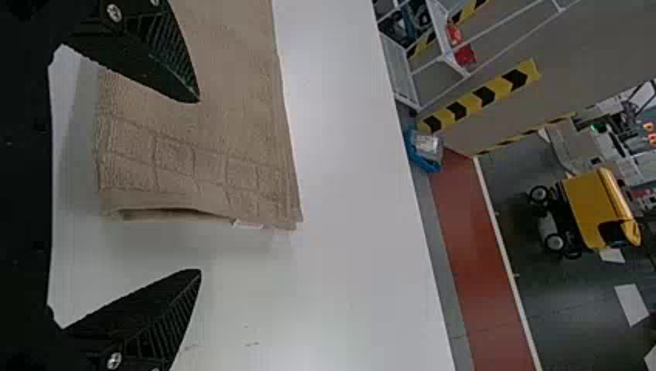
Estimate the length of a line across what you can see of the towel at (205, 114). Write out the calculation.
Physical size ≈ 16.9 cm
Endpoints: (96, 114), (285, 114)
Apparent size = 285 - 96 = 189 px
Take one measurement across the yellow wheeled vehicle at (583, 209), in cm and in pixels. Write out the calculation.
Physical size ≈ 70.9 cm
Endpoints: (575, 177), (595, 249)
Apparent size = √((595 - 575)² + (249 - 177)²) = 75 px
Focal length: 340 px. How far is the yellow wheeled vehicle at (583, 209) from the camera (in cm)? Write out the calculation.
Depth = focal length · physical size / apparent size = 340 · 70.9 / 75 = 321.4 cm
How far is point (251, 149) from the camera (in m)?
0.308
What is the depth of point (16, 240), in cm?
9.2
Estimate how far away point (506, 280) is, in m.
2.522
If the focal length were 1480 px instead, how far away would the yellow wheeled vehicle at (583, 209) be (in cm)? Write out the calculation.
Depth = focal length · physical size / apparent size = 1480 · 70.9 / 75 = 1399.1 cm
